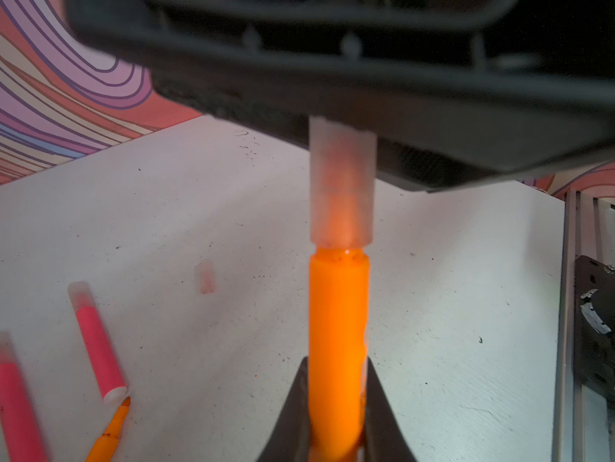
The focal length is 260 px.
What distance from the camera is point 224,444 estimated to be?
0.219 metres

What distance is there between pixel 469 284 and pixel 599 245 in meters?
0.273

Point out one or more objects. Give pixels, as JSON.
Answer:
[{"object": "orange pen", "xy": [337, 316]}, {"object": "pen cap", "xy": [341, 180]}]

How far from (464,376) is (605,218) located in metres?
0.450

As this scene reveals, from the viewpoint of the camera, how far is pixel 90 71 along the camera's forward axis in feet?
1.502

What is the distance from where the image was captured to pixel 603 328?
0.869 ft

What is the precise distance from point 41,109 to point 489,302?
0.697 m

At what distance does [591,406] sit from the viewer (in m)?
0.232

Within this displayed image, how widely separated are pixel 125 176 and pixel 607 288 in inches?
26.40

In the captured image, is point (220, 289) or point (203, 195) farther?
point (203, 195)

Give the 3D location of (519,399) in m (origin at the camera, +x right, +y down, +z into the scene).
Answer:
(0.211, 0.156, 0.237)

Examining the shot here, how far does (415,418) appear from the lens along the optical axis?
228 mm

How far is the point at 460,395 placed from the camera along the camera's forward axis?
0.785 feet

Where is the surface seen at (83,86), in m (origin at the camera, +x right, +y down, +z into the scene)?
(-0.362, -0.222, 0.460)

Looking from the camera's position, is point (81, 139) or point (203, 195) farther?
point (81, 139)

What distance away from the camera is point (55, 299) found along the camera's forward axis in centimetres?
29.9

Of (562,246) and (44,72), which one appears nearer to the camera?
(562,246)

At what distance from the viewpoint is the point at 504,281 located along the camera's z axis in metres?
0.325
